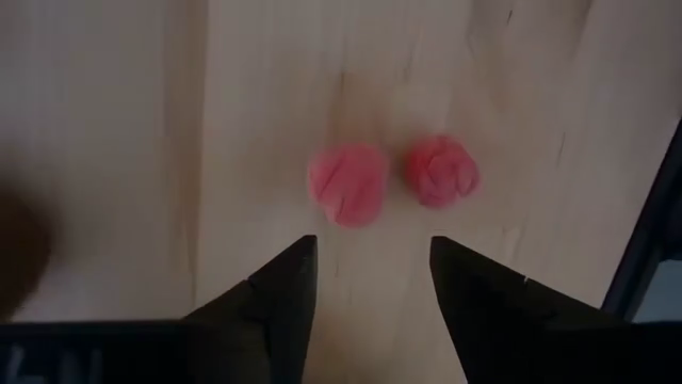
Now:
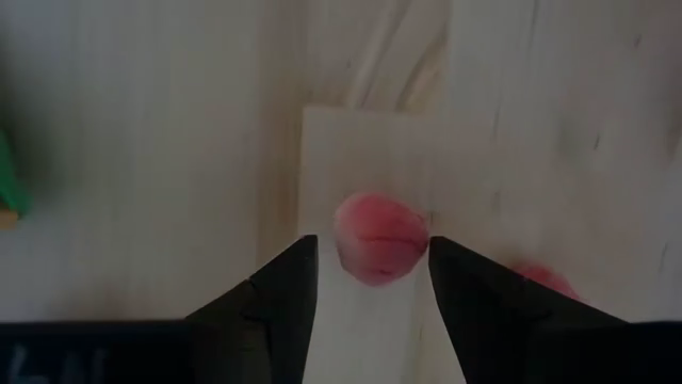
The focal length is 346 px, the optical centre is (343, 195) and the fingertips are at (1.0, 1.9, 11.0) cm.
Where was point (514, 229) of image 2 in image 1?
[417, 102]
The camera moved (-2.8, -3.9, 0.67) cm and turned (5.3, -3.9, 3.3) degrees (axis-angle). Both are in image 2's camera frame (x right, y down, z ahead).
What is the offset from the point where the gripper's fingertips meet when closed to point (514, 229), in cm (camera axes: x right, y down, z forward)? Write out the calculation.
Match in image 1: (417, 102)
Lens distortion: small
Without the rotation = (417, 102) rotated by (-5.3, 3.9, -3.3) degrees = (436, 130)
Shift in y = 130 - 229 = -99 px
Pixels from centre = 130 - 195 = -65 px
Depth = (focal length * move down - pixels from centre * move ahead) / shift = (346 * (-3.9) - (-65) * 0.67) / (-99) = (-1349.4 - (-43.55)) / (-99) = -1305.85 / (-99) = 13.2 cm
Right of the camera = (x - centre x) * depth / focal length = (514 - 343) * 13.2 / 346 = 6.5 cm
Down from the camera = (y - centre y) * depth / focal length = (229 - 195) * 13.2 / 346 = 1.3 cm
From the fingertips = (right, down, depth) - fingertips = (6.5, 1.3, 13.2) - (1.0, 1.9, 11.0) = (5.5, -0.6, 2.2) cm
Would closing now pinch that exact spot? no
